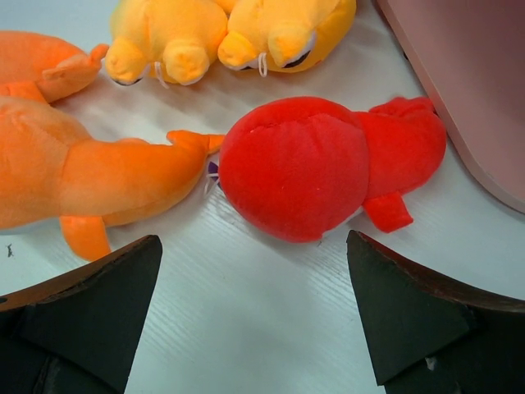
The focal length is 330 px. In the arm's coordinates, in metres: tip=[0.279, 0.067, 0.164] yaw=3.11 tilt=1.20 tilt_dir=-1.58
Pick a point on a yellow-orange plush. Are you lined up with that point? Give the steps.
Yellow-orange plush: pixel (77, 178)
Going straight down, the gripper lands at: (268, 273)
Error right in the image ≈ -0.137 m
Error up in the image ≈ 0.063 m
Image right, in the arm's axes = (cos(yaw), sin(yaw)) = (cos(3.11), sin(3.11)) = (-1.000, 0.032)
Image up, in the arm's axes = (-sin(yaw), cos(yaw)) = (-0.032, -1.000)
Move = error right × image right + error up × image up = -0.137 × (-1.000, 0.032) + 0.063 × (-0.032, -1.000) = (0.135, -0.067) m
Goal = tip + move = (0.279, 0.067) + (0.135, -0.067) = (0.414, 0.000) m
Distance to move = √(0.135² + (-0.067)²) = 0.151 m
Lined up (within 0.02 m)? 0.151 ≥ 0.02, so no
